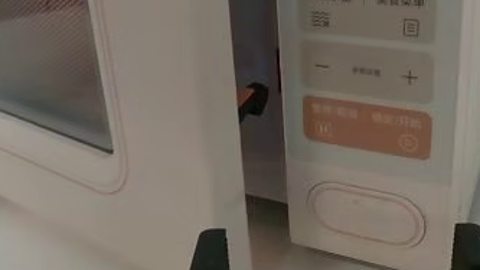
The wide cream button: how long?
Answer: It's 57 mm long.
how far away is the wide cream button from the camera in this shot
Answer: Maybe 265 mm.
